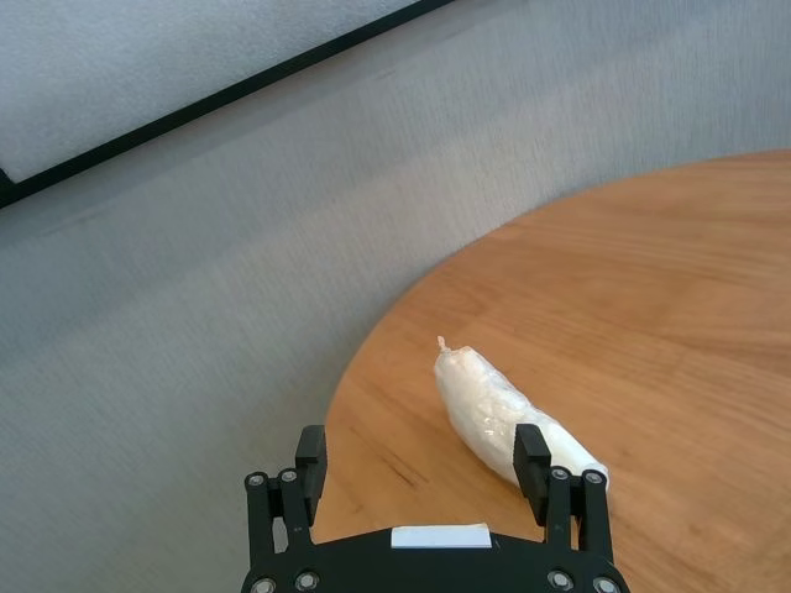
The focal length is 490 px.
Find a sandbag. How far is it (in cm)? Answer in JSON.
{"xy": [494, 414], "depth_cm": 28.4}
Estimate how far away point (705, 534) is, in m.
0.229
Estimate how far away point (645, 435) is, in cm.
28.2
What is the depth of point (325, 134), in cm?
46.2
